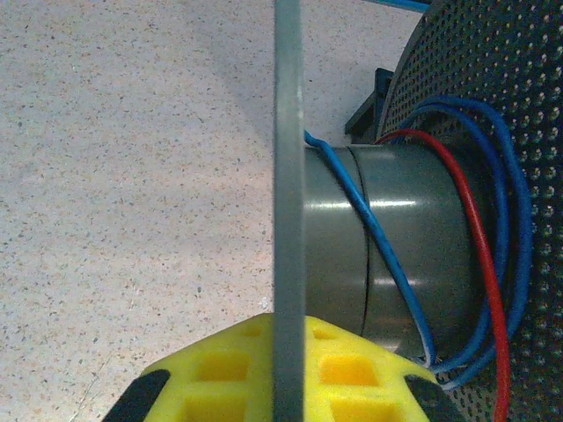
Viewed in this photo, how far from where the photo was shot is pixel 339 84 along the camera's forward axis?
1.435ft

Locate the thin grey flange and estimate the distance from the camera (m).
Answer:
[288, 177], 0.051 m

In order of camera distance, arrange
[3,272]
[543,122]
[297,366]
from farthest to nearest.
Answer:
[3,272]
[543,122]
[297,366]

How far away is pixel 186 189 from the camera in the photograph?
34.8cm

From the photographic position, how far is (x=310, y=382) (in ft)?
0.200

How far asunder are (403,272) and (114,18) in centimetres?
42.4

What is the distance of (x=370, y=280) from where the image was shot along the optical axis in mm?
124

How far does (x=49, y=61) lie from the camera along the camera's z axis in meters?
0.350

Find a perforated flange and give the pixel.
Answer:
(523, 75)

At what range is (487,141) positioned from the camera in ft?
0.425

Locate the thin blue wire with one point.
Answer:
(388, 255)

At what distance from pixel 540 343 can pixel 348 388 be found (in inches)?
3.63

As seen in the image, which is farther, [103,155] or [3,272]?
[103,155]

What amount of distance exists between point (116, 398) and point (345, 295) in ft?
0.848

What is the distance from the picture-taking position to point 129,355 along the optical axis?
0.965ft

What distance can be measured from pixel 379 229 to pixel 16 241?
1.052 ft

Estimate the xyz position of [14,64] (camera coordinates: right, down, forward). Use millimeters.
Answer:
(-268, -146, 340)

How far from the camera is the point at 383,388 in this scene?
6.0 cm

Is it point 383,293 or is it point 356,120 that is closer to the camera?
point 383,293

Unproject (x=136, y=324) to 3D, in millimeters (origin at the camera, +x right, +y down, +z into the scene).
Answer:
(-129, 102, 302)
